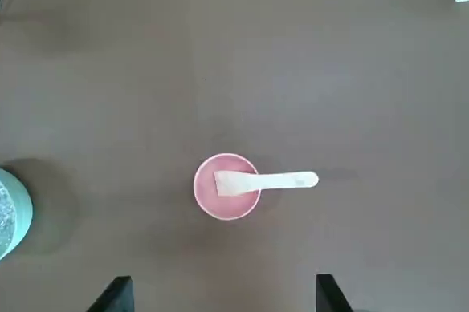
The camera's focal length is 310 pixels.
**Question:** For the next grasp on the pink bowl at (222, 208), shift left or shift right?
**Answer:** left

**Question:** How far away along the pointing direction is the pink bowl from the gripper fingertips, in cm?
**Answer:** 41.8

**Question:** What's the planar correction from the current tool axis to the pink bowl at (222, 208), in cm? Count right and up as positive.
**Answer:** [-3.3, -7.0]

